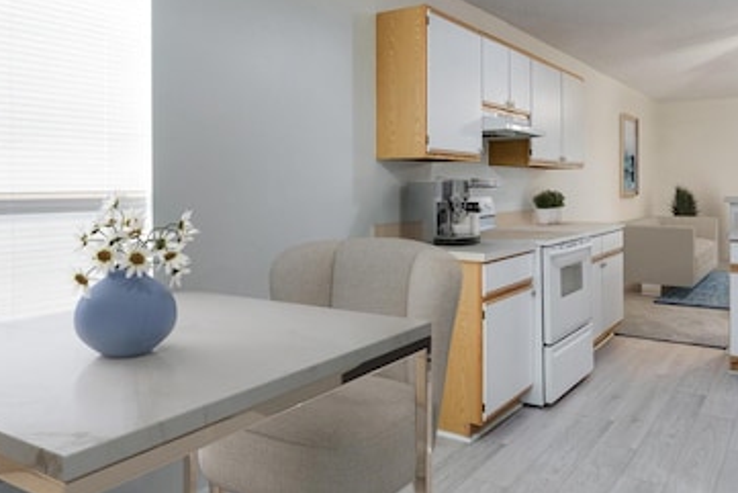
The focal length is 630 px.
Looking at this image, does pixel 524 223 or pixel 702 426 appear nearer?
pixel 702 426

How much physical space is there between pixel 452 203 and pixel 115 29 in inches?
73.6

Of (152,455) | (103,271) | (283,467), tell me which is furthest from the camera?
(283,467)

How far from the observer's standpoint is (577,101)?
4.96 meters

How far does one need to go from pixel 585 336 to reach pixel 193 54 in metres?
2.76

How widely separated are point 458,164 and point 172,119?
2.09 m

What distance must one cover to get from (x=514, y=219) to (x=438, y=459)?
2.25 m

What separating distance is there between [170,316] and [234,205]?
122 cm

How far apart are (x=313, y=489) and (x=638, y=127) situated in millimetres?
7638

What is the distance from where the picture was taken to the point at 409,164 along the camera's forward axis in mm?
3503

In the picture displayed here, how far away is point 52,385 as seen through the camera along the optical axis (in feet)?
3.57

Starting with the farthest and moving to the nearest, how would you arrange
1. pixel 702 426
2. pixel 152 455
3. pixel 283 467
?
pixel 702 426, pixel 283 467, pixel 152 455

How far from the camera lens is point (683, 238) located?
6.15 m

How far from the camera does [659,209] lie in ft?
29.5

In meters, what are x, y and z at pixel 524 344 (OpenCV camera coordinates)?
(0.80, 0.50, 3.29)

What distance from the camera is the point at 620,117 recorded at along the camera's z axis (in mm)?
7118

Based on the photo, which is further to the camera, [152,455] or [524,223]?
[524,223]

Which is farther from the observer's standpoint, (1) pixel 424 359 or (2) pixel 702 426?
(2) pixel 702 426

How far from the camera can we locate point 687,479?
257 centimetres

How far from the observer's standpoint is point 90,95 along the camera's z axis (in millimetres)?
2032

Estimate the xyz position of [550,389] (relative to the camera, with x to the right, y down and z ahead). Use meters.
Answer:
(0.97, 0.75, 3.39)

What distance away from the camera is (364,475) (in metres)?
1.51

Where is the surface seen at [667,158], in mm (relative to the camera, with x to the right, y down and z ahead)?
(4331, -1289, 8974)
